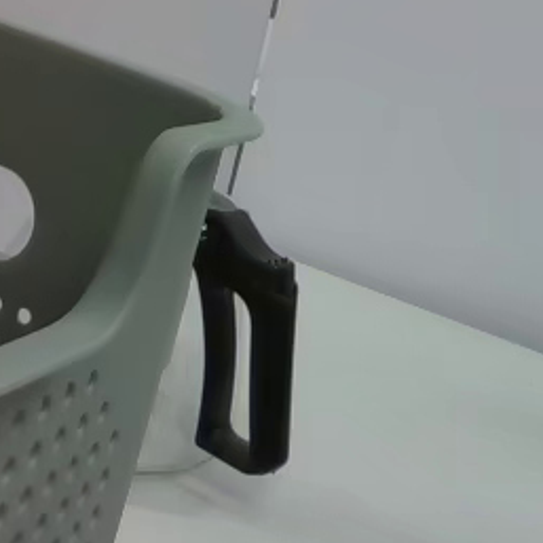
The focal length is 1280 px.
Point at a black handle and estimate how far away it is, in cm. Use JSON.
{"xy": [237, 265], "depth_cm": 51.2}
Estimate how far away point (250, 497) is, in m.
0.56
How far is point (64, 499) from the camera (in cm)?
27.9
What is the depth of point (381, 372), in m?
0.77
